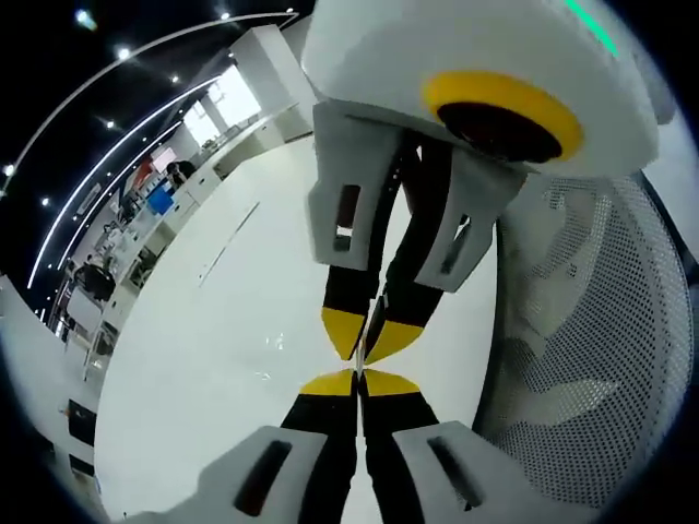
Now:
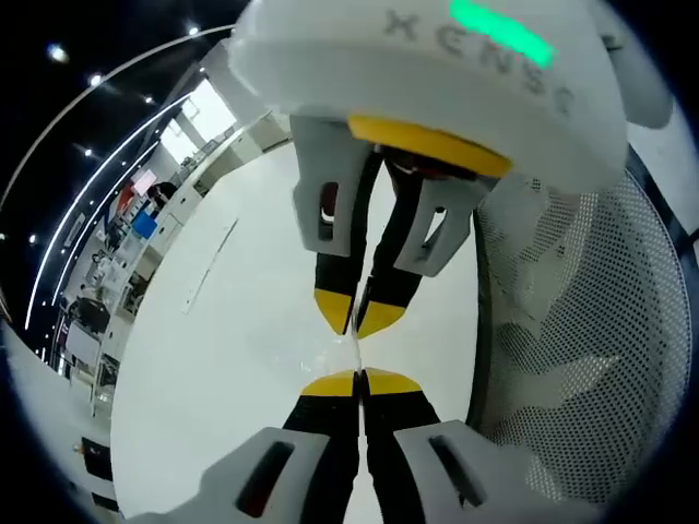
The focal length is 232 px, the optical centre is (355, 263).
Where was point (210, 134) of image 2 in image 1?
[233, 120]
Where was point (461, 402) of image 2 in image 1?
[467, 404]
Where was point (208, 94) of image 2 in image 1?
[234, 80]
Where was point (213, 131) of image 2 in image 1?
[237, 117]
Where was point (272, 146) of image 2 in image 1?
[295, 138]
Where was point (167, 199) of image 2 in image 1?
[186, 178]
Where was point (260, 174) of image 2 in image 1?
[281, 163]
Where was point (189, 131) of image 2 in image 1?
[213, 114]
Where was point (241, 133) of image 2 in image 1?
[266, 122]
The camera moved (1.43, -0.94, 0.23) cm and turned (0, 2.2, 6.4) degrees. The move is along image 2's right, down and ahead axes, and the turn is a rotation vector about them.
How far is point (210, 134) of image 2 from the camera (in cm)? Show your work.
In image 1: (233, 120)
Lens distortion: too large to triangulate
Depth by eye ≈ 379.7 cm
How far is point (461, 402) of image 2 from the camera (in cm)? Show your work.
In image 1: (467, 404)
Lens distortion: too large to triangulate
Depth by eye ≈ 17.3 cm
